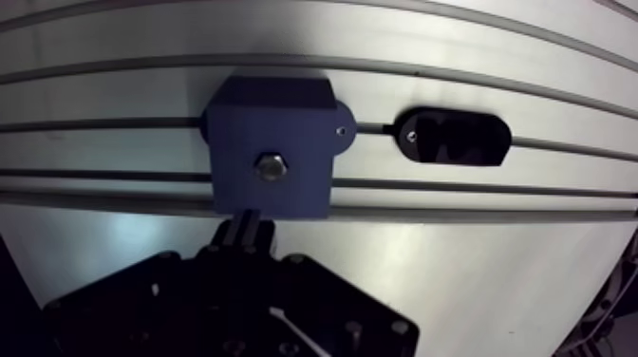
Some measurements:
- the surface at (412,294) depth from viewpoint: 0.366 meters
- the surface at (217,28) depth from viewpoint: 0.235 meters
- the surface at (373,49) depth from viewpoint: 0.248 meters
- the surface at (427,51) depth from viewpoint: 0.248 meters
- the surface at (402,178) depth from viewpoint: 0.303 meters
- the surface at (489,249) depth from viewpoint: 0.337 meters
